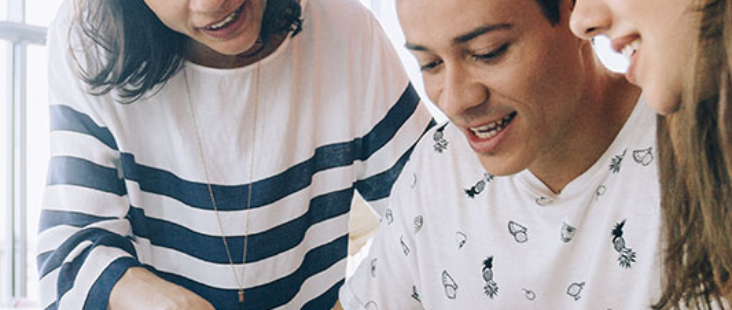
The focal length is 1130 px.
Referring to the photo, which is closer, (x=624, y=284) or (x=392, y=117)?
(x=624, y=284)

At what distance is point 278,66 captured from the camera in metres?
1.55

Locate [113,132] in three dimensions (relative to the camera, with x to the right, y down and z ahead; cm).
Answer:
(-34, -3, 149)

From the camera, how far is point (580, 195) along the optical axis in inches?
51.2

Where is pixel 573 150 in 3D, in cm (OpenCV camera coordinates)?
(24, -1, 134)

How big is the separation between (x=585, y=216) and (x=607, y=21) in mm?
427

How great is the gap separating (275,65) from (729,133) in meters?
0.86

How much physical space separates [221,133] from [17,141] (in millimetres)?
4478

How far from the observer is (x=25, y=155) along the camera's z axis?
573cm

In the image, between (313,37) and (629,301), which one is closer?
(629,301)

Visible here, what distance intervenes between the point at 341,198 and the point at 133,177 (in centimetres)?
28

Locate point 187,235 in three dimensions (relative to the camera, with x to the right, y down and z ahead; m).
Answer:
(-0.24, 0.11, 1.51)

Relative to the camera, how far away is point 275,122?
152 centimetres

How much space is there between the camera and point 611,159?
51.0 inches

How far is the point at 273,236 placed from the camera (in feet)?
4.96

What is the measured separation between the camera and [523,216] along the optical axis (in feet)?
4.42

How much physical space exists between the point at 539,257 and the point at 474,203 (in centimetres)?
12

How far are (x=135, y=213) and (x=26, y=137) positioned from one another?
4.48 meters

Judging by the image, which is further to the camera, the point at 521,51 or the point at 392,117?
the point at 392,117

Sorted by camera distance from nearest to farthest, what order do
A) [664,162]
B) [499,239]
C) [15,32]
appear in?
[664,162]
[499,239]
[15,32]

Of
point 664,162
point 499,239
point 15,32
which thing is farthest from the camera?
point 15,32

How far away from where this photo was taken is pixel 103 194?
1.45m

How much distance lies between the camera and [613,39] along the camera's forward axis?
3.02 ft
